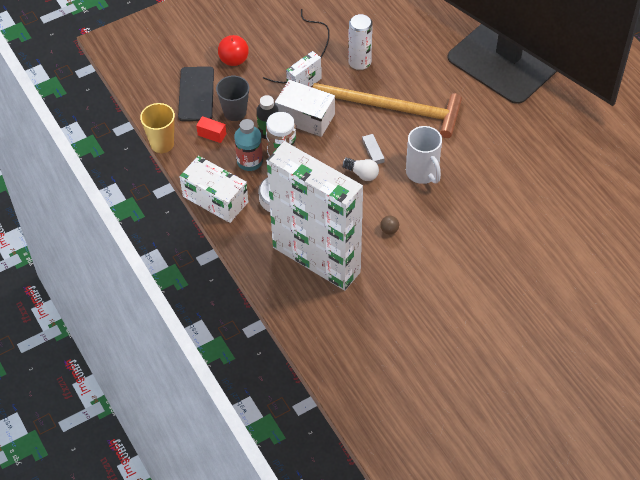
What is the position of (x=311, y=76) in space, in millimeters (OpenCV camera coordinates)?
(-19, -370, 2917)

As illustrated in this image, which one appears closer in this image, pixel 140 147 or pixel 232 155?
pixel 232 155

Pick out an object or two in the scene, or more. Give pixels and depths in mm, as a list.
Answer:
- bottle (248,146): 2737 mm
- phone (196,93): 2924 mm

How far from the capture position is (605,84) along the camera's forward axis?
9.077 feet

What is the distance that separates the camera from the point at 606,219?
2725mm

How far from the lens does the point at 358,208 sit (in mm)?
2451

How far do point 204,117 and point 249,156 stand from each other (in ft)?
0.532

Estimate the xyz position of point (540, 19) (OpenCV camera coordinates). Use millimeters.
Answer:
(476, -476, 2782)

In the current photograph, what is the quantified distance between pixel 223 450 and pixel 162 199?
6.161 feet

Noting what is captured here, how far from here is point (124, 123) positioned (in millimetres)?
3973

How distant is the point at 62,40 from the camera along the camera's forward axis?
417.2 centimetres

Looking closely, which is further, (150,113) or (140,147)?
(140,147)

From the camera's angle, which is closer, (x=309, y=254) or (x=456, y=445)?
(x=456, y=445)

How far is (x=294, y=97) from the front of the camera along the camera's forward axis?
2.841 metres

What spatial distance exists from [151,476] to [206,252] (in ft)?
2.347

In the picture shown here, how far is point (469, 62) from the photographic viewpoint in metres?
2.966

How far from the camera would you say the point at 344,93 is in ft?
9.511

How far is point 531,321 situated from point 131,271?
35.90 inches
